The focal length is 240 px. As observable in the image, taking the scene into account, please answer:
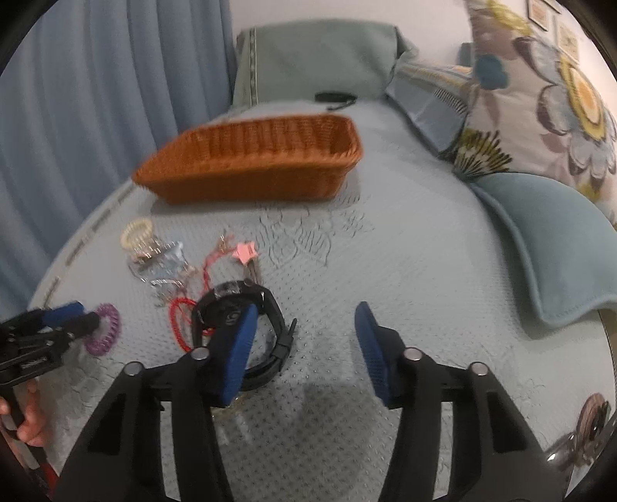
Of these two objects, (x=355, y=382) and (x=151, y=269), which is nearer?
(x=355, y=382)

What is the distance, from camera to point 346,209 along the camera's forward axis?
0.839 ft

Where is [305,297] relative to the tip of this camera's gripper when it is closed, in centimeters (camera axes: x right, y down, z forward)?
(-0.2, -0.1, 5.0)

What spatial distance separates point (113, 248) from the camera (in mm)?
241

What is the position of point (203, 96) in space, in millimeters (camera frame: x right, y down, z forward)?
(-441, -656, 786)

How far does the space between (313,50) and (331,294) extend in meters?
1.140

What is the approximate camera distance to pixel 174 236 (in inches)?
9.58

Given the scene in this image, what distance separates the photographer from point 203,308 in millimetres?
131

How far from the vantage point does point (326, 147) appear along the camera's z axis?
349mm

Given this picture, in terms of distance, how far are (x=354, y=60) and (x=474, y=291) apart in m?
1.095

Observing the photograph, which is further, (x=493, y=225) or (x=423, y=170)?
(x=423, y=170)

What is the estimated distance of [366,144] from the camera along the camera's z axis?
0.418m

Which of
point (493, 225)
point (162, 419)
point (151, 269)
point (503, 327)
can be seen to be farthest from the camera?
point (493, 225)

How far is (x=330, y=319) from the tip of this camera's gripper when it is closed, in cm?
4.0

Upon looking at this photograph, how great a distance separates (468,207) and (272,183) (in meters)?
0.265

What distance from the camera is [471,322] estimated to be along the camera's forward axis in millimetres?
155

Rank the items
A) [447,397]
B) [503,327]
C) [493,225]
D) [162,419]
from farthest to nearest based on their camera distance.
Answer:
1. [493,225]
2. [503,327]
3. [162,419]
4. [447,397]

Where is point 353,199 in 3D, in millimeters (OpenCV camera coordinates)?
(53, -60, 269)

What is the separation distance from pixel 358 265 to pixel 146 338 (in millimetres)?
192

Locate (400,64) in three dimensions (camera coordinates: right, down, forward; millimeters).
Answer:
(416, -828, 754)

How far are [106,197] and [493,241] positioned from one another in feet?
2.716

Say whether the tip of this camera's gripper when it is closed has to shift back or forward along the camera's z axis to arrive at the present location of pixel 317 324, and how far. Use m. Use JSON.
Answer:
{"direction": "forward", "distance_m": 0.033}

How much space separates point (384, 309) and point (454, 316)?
0.062 m

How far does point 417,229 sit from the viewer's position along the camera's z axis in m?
0.234

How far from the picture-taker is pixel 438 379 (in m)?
0.060

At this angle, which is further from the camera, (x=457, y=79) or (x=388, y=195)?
(x=457, y=79)

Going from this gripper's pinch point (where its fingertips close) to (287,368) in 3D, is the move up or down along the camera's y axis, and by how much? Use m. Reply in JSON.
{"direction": "down", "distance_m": 0.039}
